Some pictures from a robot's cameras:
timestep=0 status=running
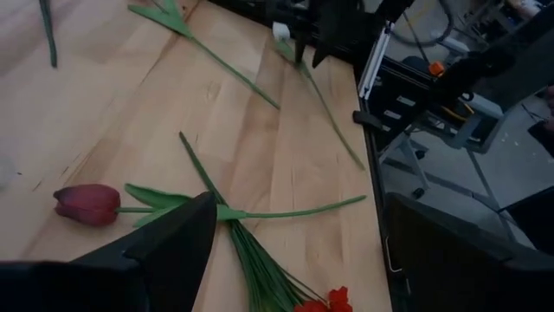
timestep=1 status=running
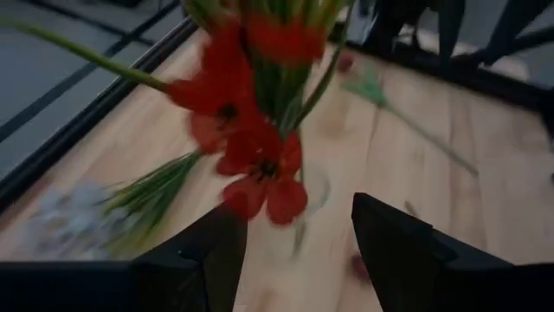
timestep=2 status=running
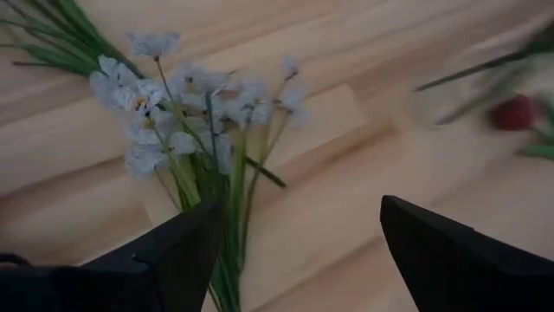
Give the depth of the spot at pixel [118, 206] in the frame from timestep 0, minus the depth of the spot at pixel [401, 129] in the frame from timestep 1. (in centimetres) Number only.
-25.8
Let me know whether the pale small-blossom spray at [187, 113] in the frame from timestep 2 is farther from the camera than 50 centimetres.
No.
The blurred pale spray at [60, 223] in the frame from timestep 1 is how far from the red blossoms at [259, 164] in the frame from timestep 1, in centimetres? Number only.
28.7
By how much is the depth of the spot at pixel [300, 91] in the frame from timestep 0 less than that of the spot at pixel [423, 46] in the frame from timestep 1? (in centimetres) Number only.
15.2
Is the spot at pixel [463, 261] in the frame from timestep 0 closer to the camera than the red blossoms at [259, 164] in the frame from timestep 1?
Yes.
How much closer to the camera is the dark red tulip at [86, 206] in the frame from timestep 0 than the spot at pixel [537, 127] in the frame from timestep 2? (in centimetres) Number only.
8.5
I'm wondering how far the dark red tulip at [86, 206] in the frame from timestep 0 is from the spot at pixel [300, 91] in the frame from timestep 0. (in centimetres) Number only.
35.6
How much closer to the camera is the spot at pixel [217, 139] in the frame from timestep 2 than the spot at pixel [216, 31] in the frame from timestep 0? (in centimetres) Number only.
25.6
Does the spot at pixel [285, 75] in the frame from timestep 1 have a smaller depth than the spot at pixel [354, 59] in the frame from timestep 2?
Yes.
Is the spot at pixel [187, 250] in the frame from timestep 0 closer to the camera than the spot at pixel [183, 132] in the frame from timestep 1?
Yes.
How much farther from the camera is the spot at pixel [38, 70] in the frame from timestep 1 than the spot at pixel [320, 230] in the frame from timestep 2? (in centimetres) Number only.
138.3
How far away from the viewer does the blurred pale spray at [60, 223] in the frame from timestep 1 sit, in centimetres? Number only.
28.9
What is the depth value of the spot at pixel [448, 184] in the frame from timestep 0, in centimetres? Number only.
216.8
